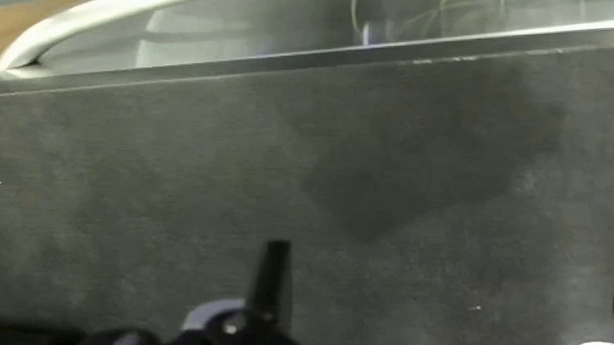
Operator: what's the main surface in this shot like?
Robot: it's a flat, dark grey surface with some smudgy, uneven shading.
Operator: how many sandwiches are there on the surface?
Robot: there are none, i don't see any sandwiches.
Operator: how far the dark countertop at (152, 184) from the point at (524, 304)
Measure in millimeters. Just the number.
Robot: 283
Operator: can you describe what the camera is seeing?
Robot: it's a blurry view of a mostly bare, dark grey surface with a darker patch or shadow on its right side. part of a black gripper pokes in at the bottom, with something pale lavender next to it. past the top edge of the surface there's a pale curved tube-like shape and some greyish background.
